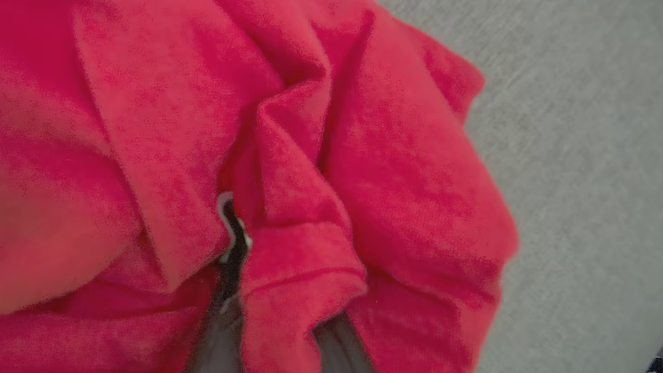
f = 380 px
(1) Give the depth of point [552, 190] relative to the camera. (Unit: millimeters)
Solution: 160 mm
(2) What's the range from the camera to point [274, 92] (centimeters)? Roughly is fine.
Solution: 10 cm
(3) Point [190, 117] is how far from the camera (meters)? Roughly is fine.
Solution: 0.09 m
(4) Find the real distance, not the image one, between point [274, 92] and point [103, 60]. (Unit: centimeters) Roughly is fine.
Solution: 4 cm
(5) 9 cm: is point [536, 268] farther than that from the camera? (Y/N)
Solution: Y
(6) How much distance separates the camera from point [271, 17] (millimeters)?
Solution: 92 mm
